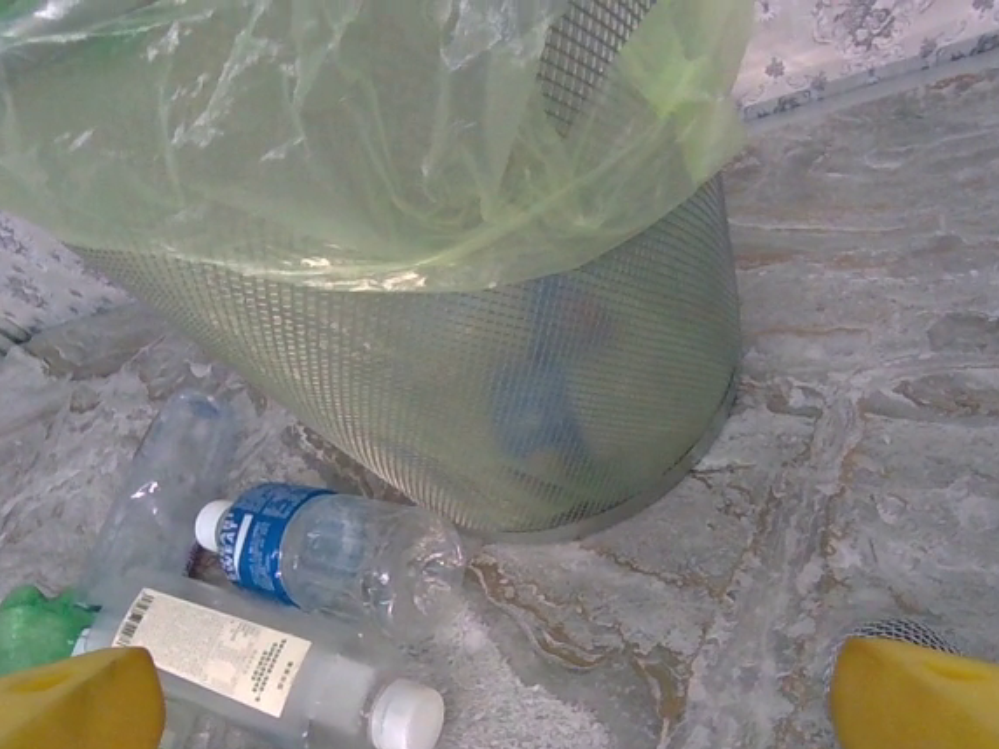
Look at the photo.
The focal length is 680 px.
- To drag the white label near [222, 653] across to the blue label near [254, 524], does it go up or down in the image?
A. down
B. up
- B. up
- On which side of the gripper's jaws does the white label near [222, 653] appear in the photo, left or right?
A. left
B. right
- A. left
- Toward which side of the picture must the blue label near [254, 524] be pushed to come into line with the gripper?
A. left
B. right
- B. right
